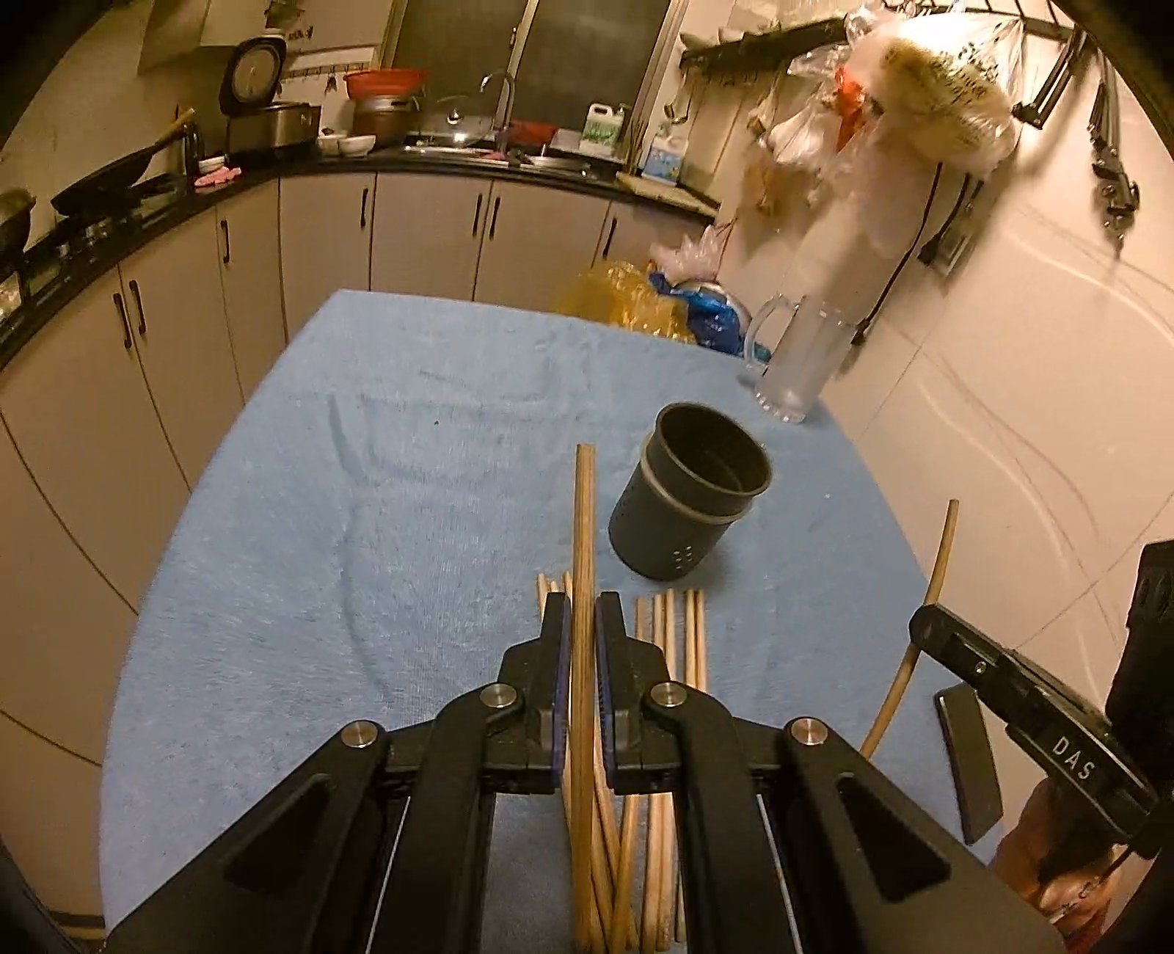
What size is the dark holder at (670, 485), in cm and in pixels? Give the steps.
Physical size: about 12.3 cm
Edges: (620, 557), (736, 423)
Apparent size = sqrt((736 - 620)^2 + (557 - 423)^2) = 177 px
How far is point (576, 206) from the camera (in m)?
1.195
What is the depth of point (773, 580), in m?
0.342
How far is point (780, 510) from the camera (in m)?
0.407
